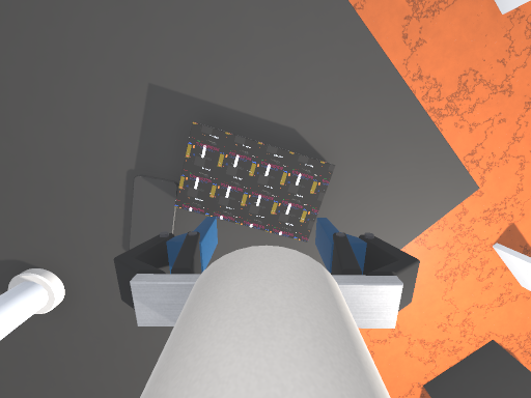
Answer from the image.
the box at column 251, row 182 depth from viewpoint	14.9 inches
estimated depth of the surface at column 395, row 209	17.3 inches
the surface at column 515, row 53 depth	44.9 inches
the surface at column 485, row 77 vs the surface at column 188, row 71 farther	The surface at column 485, row 77
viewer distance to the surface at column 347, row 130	15.8 inches
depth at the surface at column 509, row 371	55.2 inches
